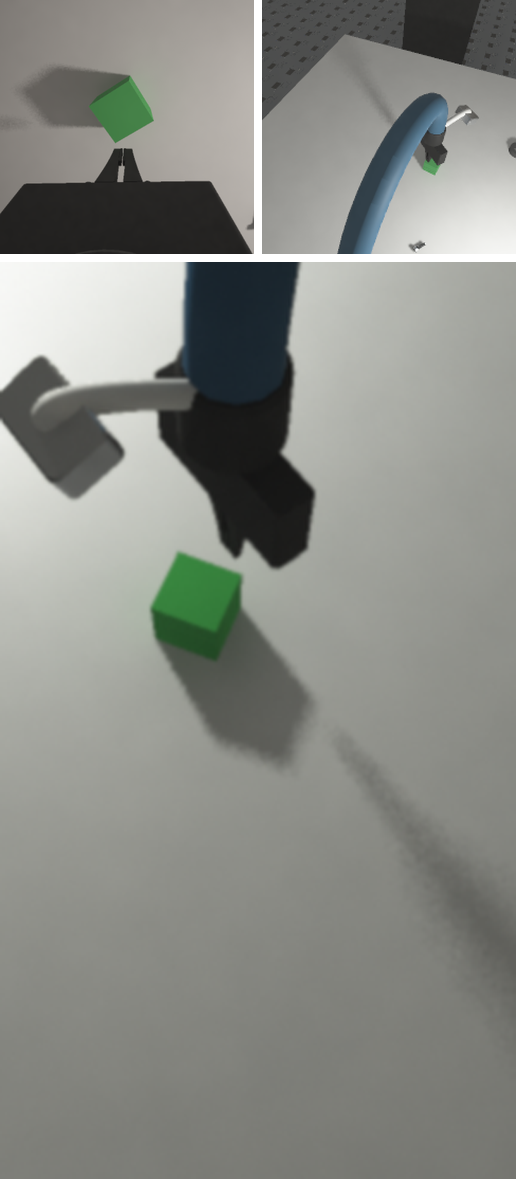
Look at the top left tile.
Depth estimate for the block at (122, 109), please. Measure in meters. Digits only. 0.186
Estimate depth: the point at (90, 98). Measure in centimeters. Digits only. 22.7
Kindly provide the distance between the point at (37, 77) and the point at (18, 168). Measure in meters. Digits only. 0.119
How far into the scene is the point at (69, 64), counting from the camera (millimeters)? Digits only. 216
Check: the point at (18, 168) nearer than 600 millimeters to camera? Yep
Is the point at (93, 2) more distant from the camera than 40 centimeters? Nope
